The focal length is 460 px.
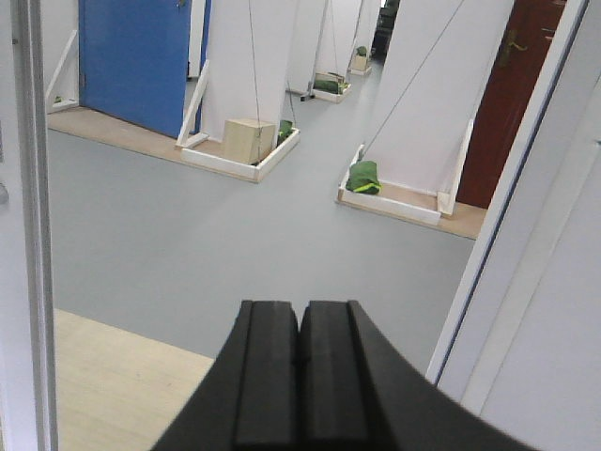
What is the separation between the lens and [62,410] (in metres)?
1.214

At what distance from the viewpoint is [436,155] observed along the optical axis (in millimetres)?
3099

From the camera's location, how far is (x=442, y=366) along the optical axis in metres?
0.598

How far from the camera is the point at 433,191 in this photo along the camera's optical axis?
3.191 m

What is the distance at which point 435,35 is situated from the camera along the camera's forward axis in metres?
2.837

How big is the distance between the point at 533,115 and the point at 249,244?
1.815 metres

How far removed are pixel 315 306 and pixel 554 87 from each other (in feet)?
1.419

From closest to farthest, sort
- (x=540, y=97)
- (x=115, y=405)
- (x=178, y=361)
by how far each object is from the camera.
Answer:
(x=540, y=97), (x=115, y=405), (x=178, y=361)

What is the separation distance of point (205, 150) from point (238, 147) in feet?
1.210

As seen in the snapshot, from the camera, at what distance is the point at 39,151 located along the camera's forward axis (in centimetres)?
65.6

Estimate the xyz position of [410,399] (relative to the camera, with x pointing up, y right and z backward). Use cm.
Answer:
(-2.9, 1.7, -7.3)

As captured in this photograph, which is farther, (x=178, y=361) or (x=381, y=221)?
(x=381, y=221)

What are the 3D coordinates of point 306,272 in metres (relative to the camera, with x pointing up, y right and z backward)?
(-0.271, 0.034, -2.068)

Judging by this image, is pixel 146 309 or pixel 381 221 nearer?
pixel 146 309

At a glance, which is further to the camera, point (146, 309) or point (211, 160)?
point (211, 160)

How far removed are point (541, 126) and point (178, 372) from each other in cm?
124.7

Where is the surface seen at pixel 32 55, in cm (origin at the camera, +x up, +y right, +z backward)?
(19.8, -33.8, -59.5)

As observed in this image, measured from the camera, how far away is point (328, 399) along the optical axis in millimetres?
78

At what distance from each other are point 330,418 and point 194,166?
9.747ft

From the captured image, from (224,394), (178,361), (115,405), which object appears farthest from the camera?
(178,361)

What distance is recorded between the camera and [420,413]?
0.069 metres

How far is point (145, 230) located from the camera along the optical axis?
2141mm

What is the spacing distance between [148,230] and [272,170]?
1184mm
